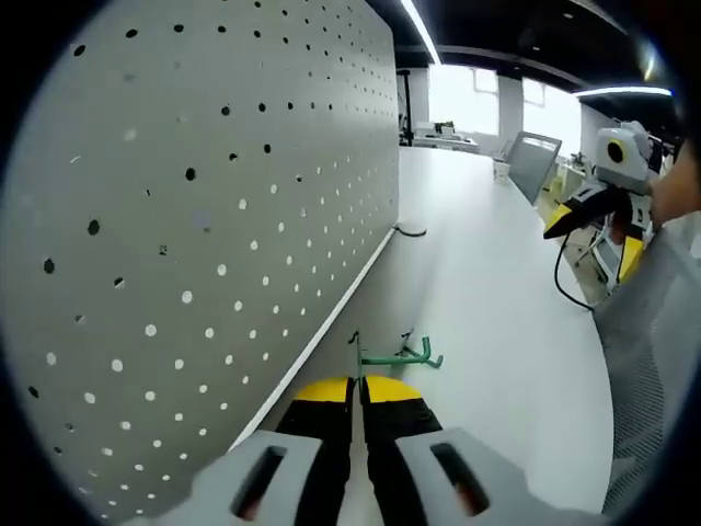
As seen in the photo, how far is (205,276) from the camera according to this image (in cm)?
9.9

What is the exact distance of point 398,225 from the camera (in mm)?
428

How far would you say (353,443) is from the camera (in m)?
0.138

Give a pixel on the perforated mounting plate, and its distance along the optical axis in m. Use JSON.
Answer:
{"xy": [197, 219], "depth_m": 0.089}

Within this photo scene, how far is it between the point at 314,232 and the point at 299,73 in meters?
0.126

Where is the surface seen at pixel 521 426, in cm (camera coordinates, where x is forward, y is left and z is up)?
(12.1, -14.3, -13.5)

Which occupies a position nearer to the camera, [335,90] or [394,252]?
[335,90]

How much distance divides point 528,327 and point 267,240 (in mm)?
280

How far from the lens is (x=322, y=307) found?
222mm

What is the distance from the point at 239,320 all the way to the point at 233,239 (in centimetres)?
4.9

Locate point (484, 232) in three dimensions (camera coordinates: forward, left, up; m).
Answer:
(0.395, -0.255, 0.068)

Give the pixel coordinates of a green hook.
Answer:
[386, 357]

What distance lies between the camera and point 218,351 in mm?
113

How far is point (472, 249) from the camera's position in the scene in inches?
13.70

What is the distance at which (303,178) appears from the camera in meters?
0.155

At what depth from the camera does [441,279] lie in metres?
0.290

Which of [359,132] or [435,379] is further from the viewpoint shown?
[359,132]

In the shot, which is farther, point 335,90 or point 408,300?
point 408,300

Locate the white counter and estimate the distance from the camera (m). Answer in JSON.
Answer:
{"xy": [493, 307], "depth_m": 0.241}

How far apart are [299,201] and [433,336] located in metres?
0.178
